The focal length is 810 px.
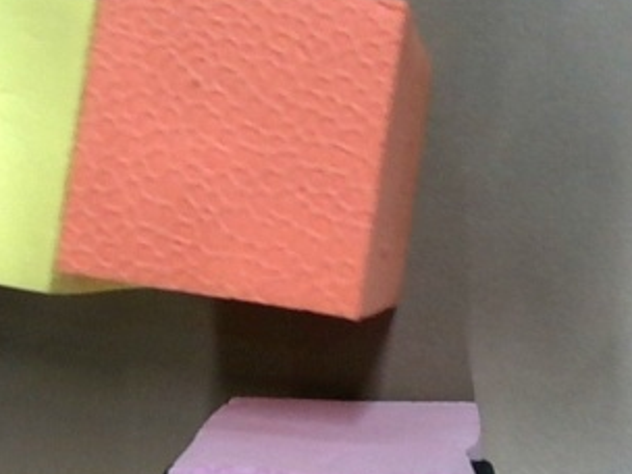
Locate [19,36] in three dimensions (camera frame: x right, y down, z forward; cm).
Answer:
(-5.9, -4.0, 16.4)

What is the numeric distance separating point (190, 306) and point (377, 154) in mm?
89

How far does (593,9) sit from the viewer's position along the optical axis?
19.4cm

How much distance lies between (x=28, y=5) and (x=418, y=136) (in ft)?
0.296

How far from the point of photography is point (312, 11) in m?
0.150

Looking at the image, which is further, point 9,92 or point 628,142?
point 628,142

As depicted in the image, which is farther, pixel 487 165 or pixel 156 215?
pixel 487 165

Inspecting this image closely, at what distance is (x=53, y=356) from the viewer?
224 mm

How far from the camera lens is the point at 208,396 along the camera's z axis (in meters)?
0.214

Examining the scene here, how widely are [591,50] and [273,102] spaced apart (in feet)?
0.296

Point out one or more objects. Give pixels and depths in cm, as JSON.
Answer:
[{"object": "orange block", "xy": [244, 138], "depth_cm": 15.2}]

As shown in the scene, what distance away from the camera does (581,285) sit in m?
0.193

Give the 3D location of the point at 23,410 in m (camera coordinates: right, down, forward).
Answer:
(-0.078, 0.047, 0.225)

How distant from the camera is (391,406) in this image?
0.191 meters

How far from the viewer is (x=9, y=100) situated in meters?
0.164

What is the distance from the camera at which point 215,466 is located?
0.142 meters

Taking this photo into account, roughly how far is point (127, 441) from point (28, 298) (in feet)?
0.157

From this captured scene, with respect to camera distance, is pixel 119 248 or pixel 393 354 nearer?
pixel 119 248
